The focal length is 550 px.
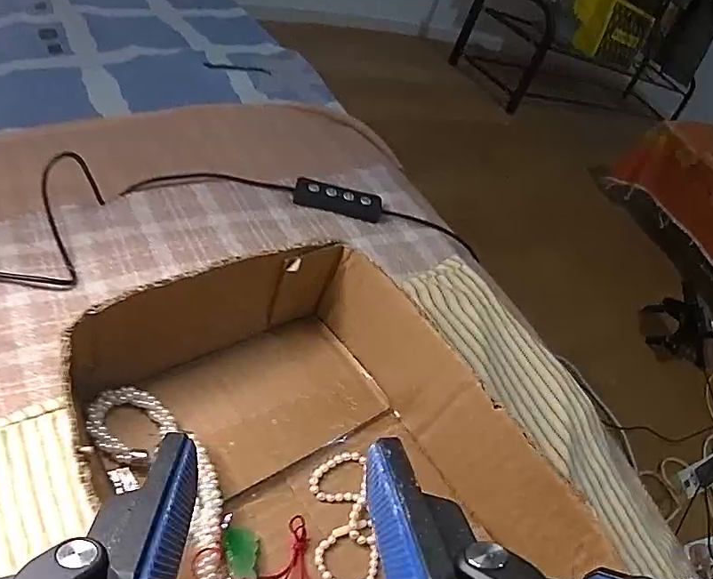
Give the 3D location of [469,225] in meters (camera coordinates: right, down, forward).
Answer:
(0.245, -0.137, 1.156)

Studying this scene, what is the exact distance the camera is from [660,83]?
252.3 centimetres

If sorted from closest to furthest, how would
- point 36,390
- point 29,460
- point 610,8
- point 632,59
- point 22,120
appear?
1. point 29,460
2. point 36,390
3. point 22,120
4. point 610,8
5. point 632,59

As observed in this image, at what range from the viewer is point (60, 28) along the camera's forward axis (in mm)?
557

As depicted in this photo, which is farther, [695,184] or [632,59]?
[632,59]

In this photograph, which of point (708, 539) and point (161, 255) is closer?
point (161, 255)

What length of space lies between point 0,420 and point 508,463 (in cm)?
25.5

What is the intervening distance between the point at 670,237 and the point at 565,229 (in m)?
0.429

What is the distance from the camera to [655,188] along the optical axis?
1.426m

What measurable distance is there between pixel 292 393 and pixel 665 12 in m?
2.496

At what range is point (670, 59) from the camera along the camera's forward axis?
81.76 inches

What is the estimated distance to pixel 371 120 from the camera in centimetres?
135.5

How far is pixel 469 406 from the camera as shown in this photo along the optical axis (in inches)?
10.61

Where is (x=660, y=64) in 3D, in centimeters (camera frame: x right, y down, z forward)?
(145.6, -104.6, 213.1)

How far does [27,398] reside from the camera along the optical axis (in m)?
0.238

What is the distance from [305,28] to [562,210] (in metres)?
1.033

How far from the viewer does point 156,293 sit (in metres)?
0.234

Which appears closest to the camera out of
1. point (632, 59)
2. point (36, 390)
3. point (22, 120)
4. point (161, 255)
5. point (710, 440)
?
point (36, 390)

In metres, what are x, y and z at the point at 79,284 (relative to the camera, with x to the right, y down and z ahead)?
(-0.164, -0.004, 0.298)

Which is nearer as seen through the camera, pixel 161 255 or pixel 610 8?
pixel 161 255

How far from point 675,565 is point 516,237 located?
0.947 meters

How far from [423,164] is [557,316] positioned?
0.482 metres

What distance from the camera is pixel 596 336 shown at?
1.041 m
